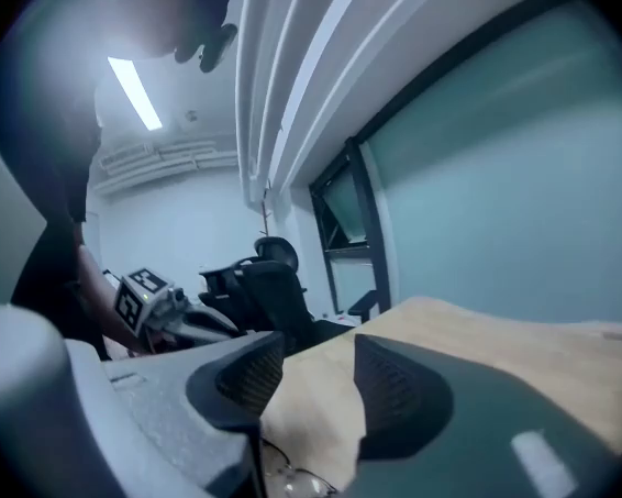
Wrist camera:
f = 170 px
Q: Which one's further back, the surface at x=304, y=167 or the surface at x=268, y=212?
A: surface at x=268, y=212
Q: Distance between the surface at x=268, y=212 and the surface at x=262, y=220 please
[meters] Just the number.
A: 0.24
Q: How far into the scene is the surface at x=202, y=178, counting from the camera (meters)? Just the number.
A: 2.55
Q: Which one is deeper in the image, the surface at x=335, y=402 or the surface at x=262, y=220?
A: surface at x=262, y=220
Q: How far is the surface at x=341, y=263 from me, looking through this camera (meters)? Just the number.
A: 1.95
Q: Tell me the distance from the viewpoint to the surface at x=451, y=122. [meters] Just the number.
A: 0.55
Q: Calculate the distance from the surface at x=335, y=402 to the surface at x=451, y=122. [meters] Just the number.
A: 1.18
